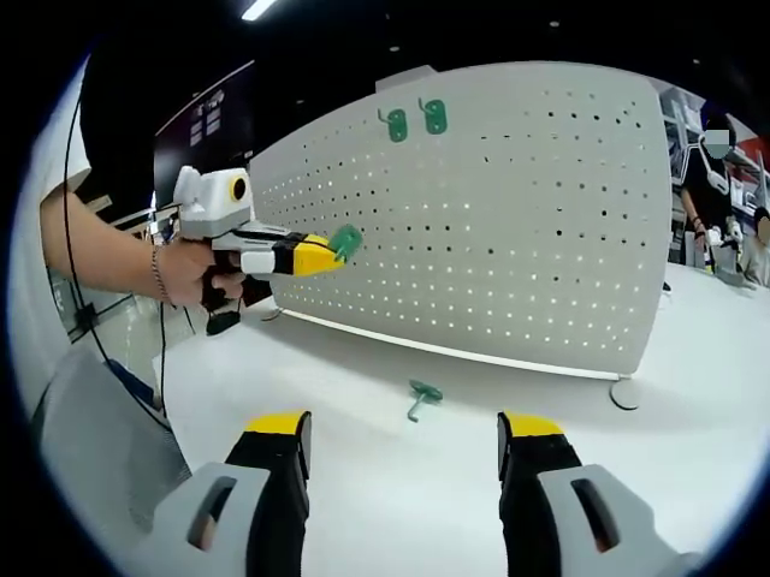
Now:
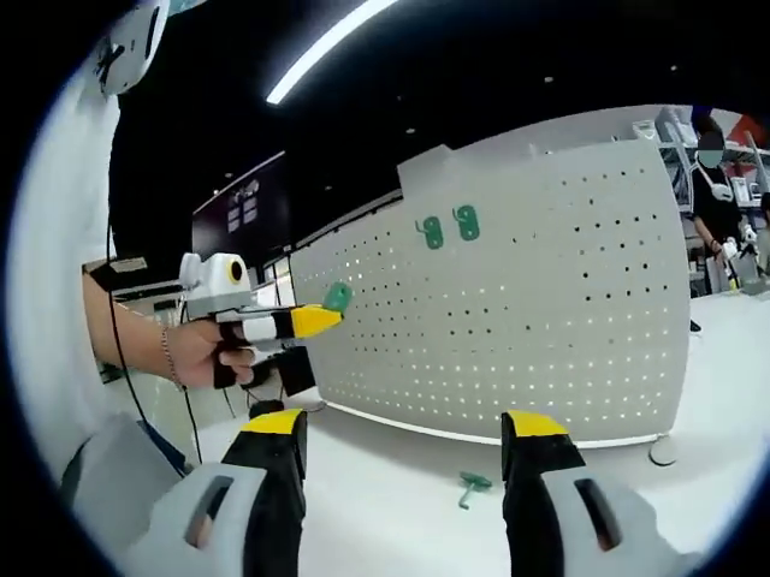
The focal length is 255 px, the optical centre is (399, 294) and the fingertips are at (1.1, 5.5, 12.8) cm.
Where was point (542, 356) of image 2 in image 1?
[503, 280]
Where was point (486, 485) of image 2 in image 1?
[437, 396]
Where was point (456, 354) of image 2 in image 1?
[412, 263]
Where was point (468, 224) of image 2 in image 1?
[435, 117]
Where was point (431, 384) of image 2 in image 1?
[386, 300]
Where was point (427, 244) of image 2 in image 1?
[390, 136]
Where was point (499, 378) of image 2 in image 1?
[457, 298]
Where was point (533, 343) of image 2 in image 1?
[495, 267]
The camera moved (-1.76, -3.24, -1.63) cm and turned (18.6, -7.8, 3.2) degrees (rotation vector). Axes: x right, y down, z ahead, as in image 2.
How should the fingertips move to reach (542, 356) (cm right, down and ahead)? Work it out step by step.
Same point in image 1: (503, 280)
Lens distortion: too large to triangulate
Estimated depth: about 26.7 cm
Right of the camera: about 17.1 cm
Down from the camera: about 7.4 cm
Offset = (right, down, depth) - fingertips = (17.1, 7.4, 26.7) - (1.1, 5.5, 12.8) = (16.0, 1.9, 13.9) cm
Between the fingers? no
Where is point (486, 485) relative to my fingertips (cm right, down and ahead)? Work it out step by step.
Same point in image 1: (437, 396)
Lens distortion: too large to triangulate
Estimated depth: about 22.7 cm
Right of the camera: about 10.3 cm
Down from the camera: about 22.6 cm
Offset = (right, down, depth) - fingertips = (10.3, 22.6, 22.7) - (1.1, 5.5, 12.8) = (9.2, 17.1, 9.9) cm
Between the fingers? no
